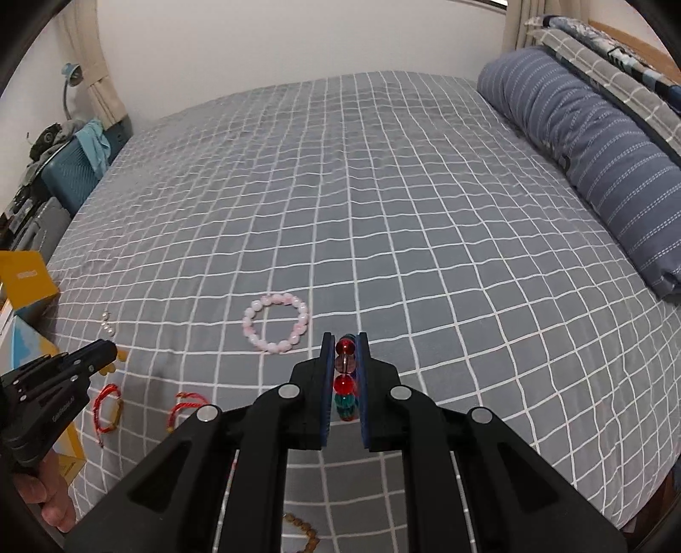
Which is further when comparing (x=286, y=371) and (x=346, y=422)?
(x=286, y=371)

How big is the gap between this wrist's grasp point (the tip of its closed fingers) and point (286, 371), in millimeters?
127

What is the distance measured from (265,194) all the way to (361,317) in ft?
0.966

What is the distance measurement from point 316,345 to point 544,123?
2.337 feet

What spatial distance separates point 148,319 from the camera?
0.275 metres

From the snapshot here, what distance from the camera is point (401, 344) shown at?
0.243 m

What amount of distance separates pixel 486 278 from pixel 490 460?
0.907ft

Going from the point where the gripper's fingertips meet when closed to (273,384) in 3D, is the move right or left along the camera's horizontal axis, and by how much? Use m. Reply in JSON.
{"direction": "left", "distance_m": 0.070}

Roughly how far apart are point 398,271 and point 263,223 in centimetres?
21.4

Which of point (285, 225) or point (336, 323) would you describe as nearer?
point (336, 323)

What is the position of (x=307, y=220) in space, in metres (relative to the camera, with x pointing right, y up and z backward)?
(-0.057, 0.083, -0.369)

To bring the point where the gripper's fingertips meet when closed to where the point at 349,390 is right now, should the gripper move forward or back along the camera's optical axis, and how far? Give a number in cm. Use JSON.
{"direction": "back", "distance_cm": 2.1}

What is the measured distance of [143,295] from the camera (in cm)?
30.1

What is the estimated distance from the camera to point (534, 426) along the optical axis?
174 mm

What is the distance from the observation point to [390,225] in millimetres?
353

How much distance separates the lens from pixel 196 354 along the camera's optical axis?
24.6cm

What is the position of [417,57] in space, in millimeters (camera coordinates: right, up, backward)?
(265, 832, -699)

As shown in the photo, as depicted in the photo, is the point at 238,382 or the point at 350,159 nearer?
the point at 238,382

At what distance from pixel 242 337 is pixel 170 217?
0.343m

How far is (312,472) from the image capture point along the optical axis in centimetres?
17.4

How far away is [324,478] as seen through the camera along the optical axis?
0.171m

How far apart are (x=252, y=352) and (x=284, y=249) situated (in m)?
0.145

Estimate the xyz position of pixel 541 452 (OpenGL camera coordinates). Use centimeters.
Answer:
(18.6, -16.6, -15.6)

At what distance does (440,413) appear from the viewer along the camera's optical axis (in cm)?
6.3

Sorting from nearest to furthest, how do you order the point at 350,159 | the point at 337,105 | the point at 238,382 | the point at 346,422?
the point at 346,422 → the point at 238,382 → the point at 350,159 → the point at 337,105

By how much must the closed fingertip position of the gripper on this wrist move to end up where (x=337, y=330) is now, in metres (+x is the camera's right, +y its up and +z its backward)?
(-0.011, -0.015, -0.128)

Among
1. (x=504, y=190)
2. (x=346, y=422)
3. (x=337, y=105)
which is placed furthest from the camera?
(x=337, y=105)
